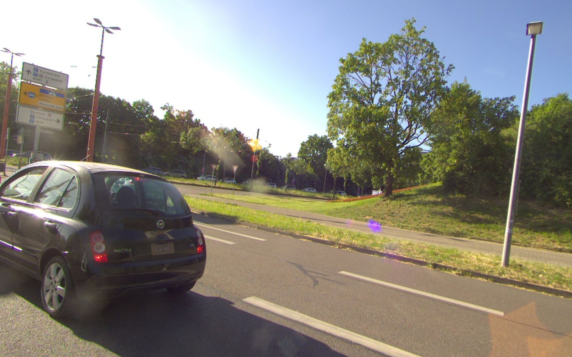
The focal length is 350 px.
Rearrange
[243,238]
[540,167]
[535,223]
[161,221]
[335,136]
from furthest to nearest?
1. [335,136]
2. [540,167]
3. [535,223]
4. [243,238]
5. [161,221]

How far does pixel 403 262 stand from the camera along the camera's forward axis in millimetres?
9365

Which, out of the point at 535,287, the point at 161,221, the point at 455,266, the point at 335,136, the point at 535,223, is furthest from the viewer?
the point at 335,136

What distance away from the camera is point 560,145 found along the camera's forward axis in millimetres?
18522

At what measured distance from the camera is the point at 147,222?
3830 millimetres

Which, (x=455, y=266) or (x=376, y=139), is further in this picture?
(x=376, y=139)

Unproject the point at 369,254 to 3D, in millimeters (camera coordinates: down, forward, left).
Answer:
(2107, 9989, -2415)

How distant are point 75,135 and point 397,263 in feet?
226

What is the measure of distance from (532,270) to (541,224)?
872cm

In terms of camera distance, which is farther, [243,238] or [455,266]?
[243,238]

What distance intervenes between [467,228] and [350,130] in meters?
8.09

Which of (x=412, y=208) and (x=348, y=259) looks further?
(x=412, y=208)

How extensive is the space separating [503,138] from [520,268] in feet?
55.1

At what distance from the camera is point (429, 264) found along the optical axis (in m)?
9.05

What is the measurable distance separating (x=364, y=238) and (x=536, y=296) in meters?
5.52

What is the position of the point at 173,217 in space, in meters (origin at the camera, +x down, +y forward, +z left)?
(0.44, 4.11, 1.29)

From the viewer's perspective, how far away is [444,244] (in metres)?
12.7

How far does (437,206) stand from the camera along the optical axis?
19.9m

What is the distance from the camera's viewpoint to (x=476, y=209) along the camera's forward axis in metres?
18.5

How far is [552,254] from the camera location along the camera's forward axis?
12096 millimetres

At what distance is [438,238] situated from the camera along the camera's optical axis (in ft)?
47.3

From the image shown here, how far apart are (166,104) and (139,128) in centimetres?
1043

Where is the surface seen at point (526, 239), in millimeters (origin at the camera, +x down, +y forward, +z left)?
(2464, 14339, -10165)
